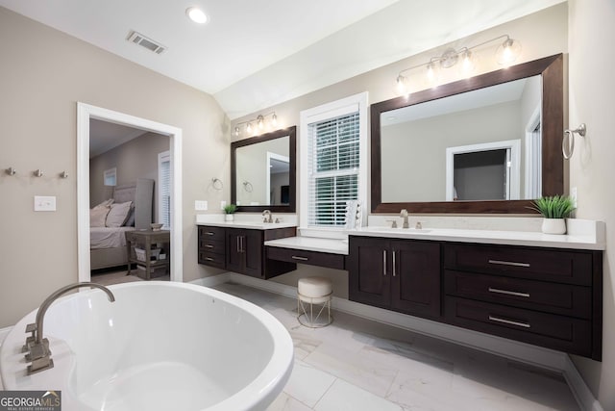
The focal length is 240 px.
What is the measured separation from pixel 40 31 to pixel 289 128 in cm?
244

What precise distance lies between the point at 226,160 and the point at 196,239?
1266 millimetres

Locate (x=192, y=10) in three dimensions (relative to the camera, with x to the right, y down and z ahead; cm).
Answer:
(-99, -169, 205)

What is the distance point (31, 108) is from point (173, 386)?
2.64 meters

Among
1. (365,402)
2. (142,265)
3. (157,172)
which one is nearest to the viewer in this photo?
(365,402)

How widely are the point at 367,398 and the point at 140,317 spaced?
1.62 metres

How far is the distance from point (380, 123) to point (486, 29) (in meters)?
1.02

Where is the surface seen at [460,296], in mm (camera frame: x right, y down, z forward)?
(1002, 597, 1552)

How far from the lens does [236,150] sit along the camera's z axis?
145 inches

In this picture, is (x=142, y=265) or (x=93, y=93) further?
(x=142, y=265)

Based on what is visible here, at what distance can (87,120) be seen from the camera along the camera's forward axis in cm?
241

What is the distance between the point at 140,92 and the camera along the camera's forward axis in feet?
9.24

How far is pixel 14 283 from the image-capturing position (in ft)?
6.64

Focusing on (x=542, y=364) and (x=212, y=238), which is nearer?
(x=542, y=364)

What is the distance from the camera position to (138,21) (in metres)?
2.19

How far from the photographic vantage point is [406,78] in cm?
223

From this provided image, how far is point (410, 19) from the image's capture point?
6.46ft

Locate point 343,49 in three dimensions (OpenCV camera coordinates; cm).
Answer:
(36, -155, 236)

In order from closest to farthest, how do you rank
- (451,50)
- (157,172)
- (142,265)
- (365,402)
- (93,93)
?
(365,402) < (451,50) < (93,93) < (142,265) < (157,172)

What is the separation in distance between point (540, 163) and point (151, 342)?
304 centimetres

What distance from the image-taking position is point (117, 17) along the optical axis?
7.04 ft

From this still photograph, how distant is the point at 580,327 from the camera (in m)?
1.22

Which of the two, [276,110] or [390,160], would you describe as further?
[276,110]
